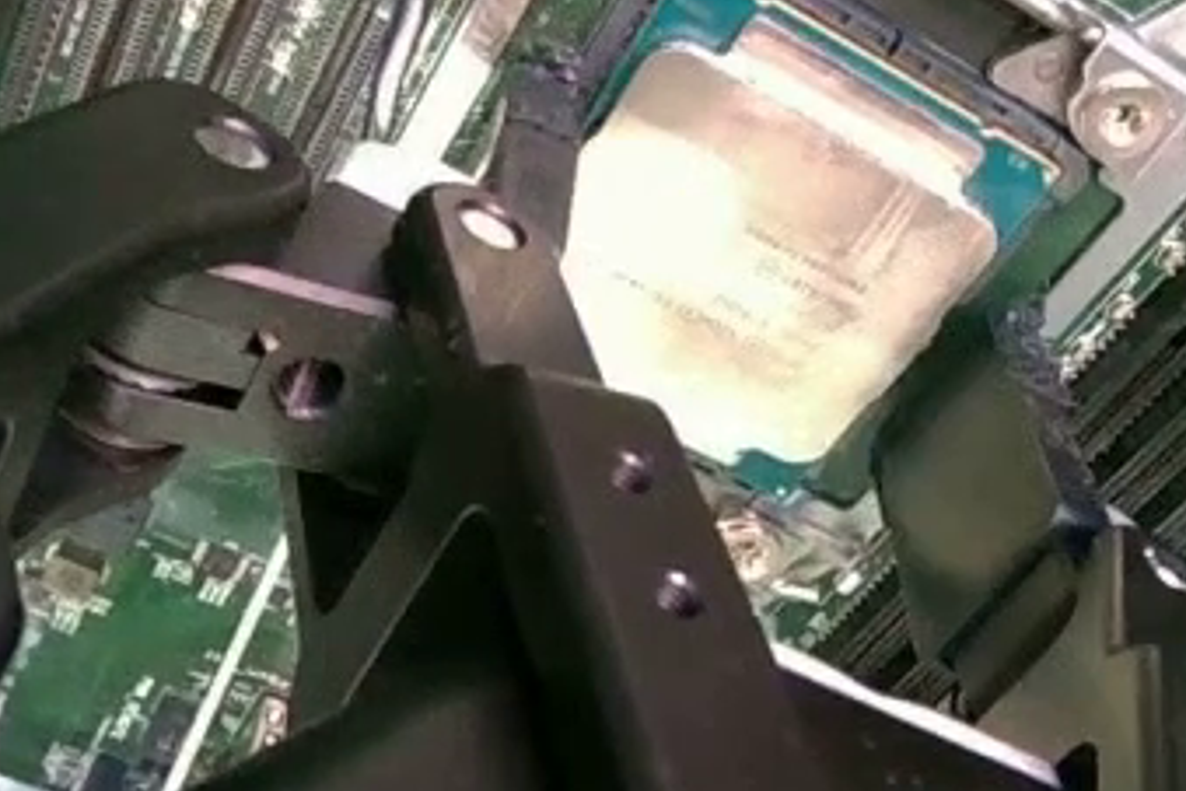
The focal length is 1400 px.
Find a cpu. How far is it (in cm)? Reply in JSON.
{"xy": [767, 208], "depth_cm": 14.3}
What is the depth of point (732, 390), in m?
0.157
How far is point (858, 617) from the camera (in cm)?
18.6
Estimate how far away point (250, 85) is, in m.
0.144
